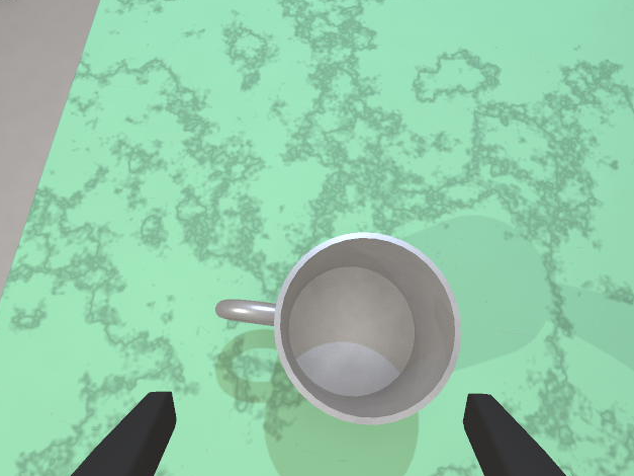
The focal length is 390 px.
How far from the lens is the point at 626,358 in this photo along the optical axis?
0.260 metres

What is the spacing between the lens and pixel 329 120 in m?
0.305

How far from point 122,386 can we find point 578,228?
1.103 ft

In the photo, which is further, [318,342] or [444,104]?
[444,104]

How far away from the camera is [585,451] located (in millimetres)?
245

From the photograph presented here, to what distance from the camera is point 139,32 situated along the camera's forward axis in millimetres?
324

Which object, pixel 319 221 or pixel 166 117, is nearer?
pixel 319 221

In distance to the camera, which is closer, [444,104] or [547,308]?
[547,308]

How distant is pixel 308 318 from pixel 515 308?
14.3 centimetres

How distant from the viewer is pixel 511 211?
287 millimetres

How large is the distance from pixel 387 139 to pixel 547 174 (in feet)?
0.408

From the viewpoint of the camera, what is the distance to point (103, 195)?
28.5cm

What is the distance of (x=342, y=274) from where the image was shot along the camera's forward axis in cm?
26.8

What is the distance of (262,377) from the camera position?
25.4 cm

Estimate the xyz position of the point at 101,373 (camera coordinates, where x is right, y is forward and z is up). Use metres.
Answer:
(-0.140, 0.253, -0.088)

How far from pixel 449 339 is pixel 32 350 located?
26.2 centimetres

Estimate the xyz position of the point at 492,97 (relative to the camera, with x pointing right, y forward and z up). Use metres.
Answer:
(0.142, 0.313, 0.113)

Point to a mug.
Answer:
[362, 327]
